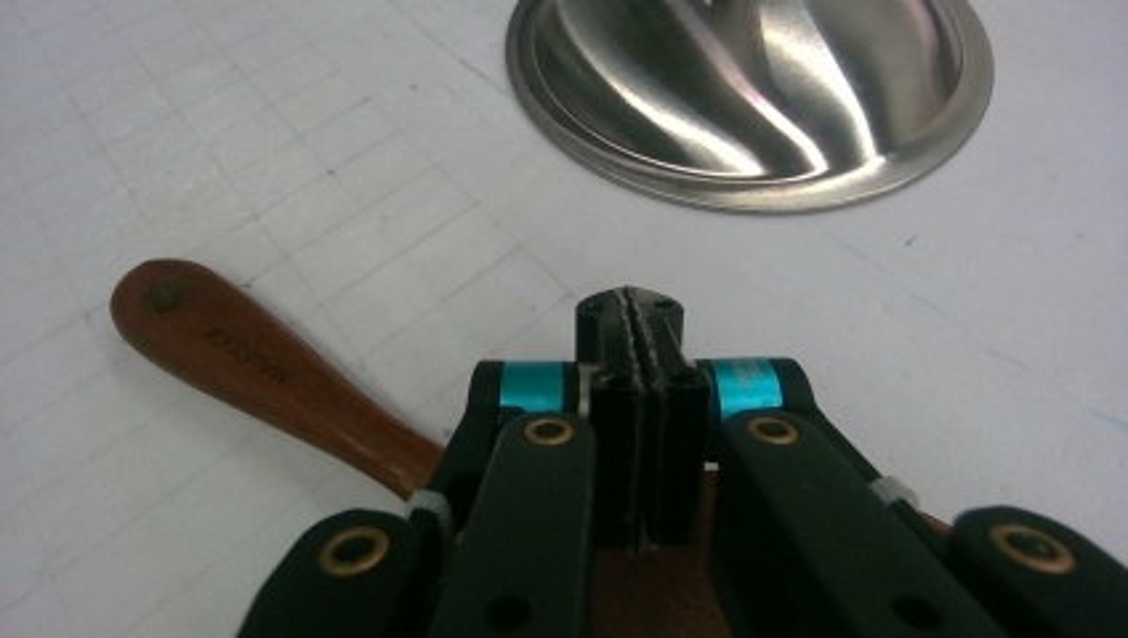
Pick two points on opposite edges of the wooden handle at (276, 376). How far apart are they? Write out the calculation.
Actual span ≈ 1.8 cm
Endpoints: (252, 414), (300, 341)
Span in pixels = sqrt((300 - 252)^2 + (414 - 341)^2) = 87 px
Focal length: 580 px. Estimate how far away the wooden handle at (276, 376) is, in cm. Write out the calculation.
Depth = focal length * actual span / span in pixels = 580 * 1.8 / 87 = 12.0 cm
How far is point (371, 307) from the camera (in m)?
0.141
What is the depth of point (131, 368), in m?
0.136
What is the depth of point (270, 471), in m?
0.122
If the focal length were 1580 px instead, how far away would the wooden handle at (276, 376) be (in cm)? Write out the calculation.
Depth = focal length * actual span / span in pixels = 1580 * 1.8 / 87 = 32.7 cm
